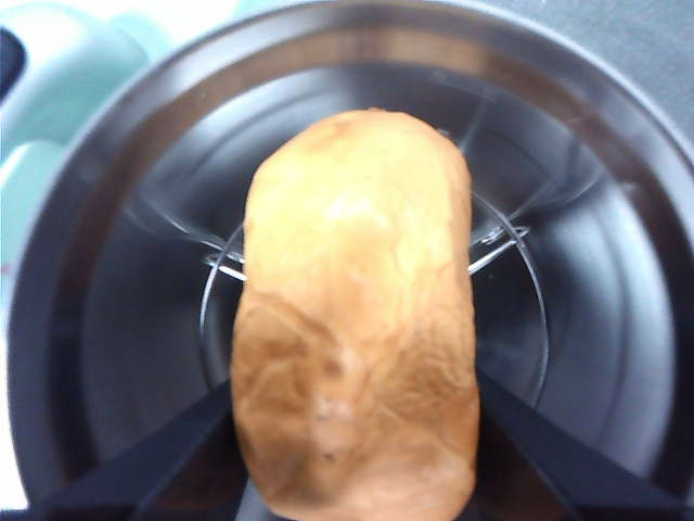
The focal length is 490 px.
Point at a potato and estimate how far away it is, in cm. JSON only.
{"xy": [358, 314], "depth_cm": 7.9}
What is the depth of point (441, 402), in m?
0.08
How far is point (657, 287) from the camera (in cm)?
12.8
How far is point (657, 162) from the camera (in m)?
0.13
